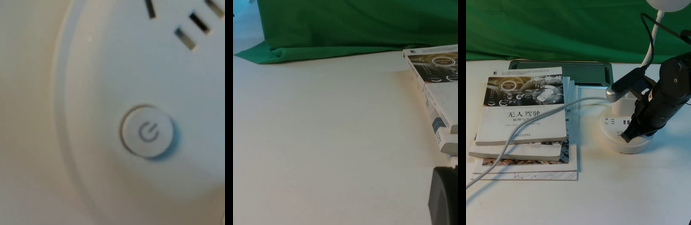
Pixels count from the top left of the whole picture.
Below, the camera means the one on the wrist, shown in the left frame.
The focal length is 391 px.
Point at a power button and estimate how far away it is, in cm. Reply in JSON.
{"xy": [147, 132], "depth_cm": 11.0}
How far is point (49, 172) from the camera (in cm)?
14.0
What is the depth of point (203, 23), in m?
0.110
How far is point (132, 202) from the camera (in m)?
0.115
